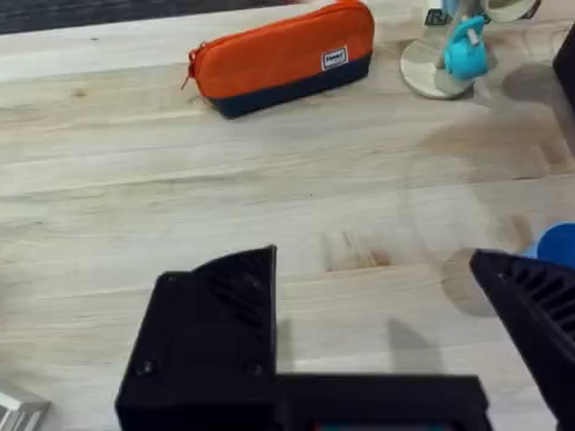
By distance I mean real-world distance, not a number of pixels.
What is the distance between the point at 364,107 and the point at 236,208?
8.54 inches

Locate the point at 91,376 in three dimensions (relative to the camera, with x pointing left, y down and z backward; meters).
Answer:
(0.209, 0.172, -0.458)

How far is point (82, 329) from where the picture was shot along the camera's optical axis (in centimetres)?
47.8

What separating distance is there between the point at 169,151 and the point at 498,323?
0.435 m

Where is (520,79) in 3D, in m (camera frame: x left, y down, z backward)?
(-0.307, -0.179, -0.584)

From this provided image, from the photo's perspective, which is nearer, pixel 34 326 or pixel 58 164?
pixel 34 326

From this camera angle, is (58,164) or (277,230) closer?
(277,230)

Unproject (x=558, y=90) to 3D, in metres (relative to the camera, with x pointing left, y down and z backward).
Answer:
(-0.352, -0.162, -0.575)

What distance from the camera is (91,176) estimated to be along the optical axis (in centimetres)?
55.2

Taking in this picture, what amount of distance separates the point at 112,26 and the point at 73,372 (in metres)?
0.489

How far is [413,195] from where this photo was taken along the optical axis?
1.724ft

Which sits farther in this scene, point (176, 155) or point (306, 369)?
point (176, 155)

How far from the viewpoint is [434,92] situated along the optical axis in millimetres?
571

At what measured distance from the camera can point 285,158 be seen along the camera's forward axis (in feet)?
1.809

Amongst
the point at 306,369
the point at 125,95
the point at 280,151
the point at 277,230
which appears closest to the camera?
the point at 306,369

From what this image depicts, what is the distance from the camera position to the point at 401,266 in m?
0.493

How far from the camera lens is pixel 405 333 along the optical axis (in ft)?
1.523

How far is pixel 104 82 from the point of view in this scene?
60.9cm

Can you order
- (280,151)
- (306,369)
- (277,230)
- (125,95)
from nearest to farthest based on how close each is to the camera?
(306,369)
(277,230)
(280,151)
(125,95)

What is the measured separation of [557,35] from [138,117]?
0.584 metres

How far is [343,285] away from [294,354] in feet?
0.304

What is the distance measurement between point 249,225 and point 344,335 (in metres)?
0.166

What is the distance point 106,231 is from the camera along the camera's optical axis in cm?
52.2
